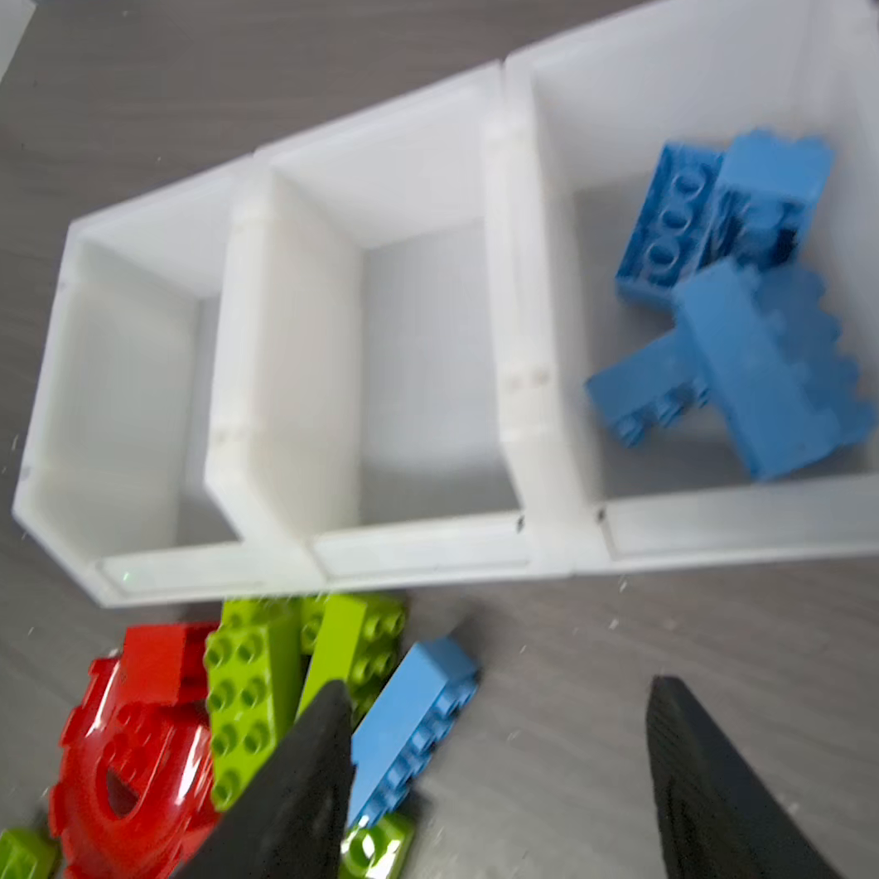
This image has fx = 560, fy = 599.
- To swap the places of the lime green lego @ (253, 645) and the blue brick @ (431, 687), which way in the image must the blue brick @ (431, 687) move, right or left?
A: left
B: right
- A
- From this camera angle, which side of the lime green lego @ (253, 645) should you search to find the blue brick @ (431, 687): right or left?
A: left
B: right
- B
